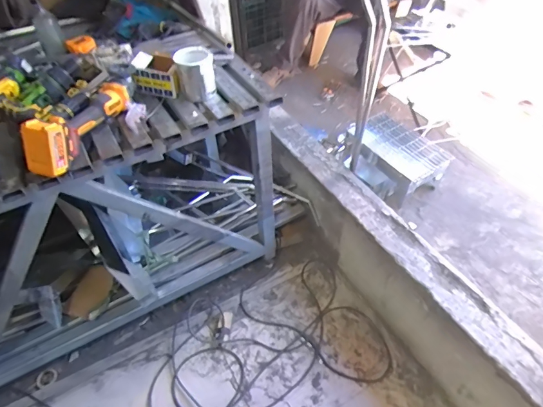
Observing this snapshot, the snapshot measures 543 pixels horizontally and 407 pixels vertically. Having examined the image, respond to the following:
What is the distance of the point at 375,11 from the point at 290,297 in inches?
42.61

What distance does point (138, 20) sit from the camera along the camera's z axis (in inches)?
51.37

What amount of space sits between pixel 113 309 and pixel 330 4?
1.710 m

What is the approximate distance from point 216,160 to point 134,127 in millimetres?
836

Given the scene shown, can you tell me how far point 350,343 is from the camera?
146.6 cm

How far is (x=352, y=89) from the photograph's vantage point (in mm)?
2143

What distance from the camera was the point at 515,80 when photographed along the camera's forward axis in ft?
5.986

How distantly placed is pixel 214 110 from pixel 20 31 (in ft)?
2.972

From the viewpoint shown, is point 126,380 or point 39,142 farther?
point 126,380

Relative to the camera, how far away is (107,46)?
46.57 inches

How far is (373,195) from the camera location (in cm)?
148.8

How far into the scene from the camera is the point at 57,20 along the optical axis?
52.98 inches

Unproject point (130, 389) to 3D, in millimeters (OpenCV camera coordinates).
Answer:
(-497, 655, 1378)

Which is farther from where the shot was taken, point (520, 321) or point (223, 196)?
point (223, 196)

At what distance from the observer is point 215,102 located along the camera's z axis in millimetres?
1104

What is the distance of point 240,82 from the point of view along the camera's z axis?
1099mm

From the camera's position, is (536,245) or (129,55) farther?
(536,245)

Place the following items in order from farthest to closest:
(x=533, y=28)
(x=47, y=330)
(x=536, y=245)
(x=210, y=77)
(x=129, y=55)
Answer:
(x=533, y=28) > (x=536, y=245) > (x=47, y=330) > (x=129, y=55) > (x=210, y=77)

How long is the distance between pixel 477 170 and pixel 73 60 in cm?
159.2

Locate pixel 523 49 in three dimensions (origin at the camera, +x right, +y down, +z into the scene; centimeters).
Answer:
(114.4, -69.6, 177.3)

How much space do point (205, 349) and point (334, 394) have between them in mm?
493

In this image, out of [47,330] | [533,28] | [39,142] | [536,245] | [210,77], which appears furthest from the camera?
[533,28]

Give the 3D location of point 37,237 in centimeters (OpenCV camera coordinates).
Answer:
(-59.8, 8.7, 100.0)
